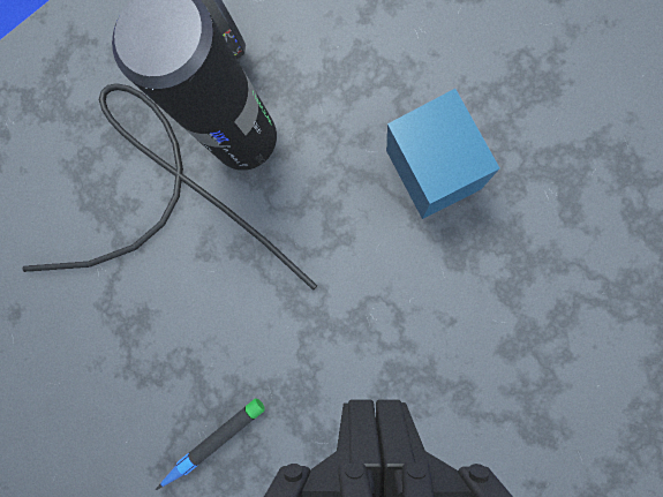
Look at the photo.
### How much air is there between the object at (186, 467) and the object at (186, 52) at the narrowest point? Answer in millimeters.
178

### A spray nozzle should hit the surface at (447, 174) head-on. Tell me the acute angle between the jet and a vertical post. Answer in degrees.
0

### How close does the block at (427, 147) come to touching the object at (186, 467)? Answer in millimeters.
185

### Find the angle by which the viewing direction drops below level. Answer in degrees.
80

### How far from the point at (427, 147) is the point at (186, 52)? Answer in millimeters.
150

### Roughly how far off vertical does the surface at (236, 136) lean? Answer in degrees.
0

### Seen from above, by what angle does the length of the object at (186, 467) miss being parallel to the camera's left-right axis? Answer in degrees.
39

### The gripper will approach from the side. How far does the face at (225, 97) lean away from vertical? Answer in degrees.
0

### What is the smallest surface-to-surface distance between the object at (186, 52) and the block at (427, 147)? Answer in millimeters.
87

